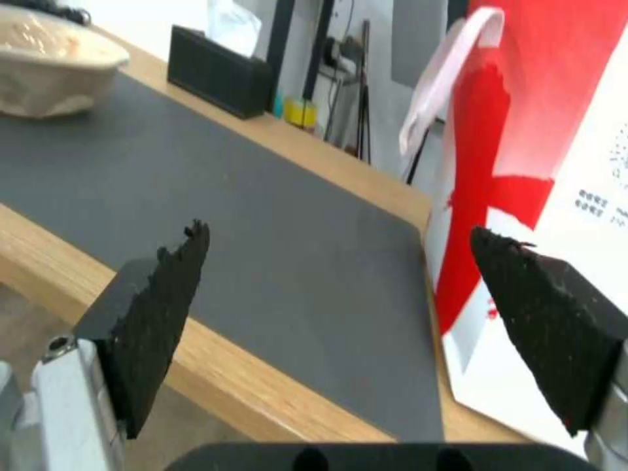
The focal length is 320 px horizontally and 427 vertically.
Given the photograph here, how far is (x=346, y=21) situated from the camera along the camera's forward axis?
8.291 ft

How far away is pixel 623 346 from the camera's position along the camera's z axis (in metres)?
0.072

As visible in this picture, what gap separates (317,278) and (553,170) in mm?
239

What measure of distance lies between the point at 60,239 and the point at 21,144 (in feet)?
0.491

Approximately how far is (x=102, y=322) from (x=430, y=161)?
2.916m

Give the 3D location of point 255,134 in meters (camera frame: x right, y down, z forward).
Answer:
(-0.125, -0.162, 0.675)

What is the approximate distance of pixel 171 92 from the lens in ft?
2.309

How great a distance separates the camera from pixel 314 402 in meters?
0.254

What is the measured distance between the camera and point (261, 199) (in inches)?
18.61

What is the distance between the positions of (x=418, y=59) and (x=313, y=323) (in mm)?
1668

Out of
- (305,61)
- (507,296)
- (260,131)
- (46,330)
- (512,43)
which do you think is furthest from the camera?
(305,61)

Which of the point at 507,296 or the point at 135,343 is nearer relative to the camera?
the point at 135,343

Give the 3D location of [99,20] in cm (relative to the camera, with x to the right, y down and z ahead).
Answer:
(-62.2, -46.9, 90.8)

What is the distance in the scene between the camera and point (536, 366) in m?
0.093

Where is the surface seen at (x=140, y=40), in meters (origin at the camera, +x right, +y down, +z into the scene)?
(-0.496, -0.419, 0.894)

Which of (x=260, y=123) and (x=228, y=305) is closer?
(x=228, y=305)

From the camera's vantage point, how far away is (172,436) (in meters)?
1.008

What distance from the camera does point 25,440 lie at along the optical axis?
6.6cm

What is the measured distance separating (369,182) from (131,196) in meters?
0.472

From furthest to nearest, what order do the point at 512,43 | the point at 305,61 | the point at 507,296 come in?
the point at 305,61
the point at 512,43
the point at 507,296

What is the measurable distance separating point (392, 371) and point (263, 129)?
0.534 metres

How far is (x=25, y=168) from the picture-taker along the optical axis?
33.8 centimetres

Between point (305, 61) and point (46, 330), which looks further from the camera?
point (305, 61)
